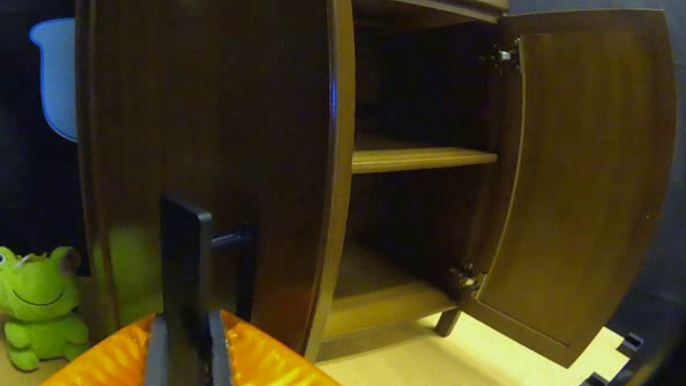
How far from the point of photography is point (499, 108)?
0.51m

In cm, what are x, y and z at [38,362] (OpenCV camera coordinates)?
(-41.3, 33.1, 37.4)

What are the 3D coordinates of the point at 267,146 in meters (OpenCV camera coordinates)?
(-0.028, -0.020, 0.136)

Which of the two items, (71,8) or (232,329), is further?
(71,8)

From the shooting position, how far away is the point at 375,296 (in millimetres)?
630

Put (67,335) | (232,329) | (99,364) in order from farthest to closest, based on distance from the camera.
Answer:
(67,335)
(232,329)
(99,364)

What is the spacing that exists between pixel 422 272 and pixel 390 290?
0.302 ft

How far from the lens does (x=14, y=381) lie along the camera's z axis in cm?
31.5

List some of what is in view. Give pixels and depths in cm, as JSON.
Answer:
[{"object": "dark handle", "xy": [185, 264], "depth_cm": 11.9}, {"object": "inner shelf", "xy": [422, 157], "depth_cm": 48.6}, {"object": "green frog plush", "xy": [37, 304], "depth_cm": 35.9}]

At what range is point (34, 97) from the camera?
51.2 cm

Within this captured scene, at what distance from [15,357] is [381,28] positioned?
881 millimetres

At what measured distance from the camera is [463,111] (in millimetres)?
583

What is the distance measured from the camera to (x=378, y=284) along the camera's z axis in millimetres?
671

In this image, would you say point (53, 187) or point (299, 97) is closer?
point (299, 97)

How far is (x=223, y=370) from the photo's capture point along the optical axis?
0.09 meters

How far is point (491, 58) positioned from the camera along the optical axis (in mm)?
501

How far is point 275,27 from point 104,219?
27.8 centimetres

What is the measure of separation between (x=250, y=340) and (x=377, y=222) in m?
0.75
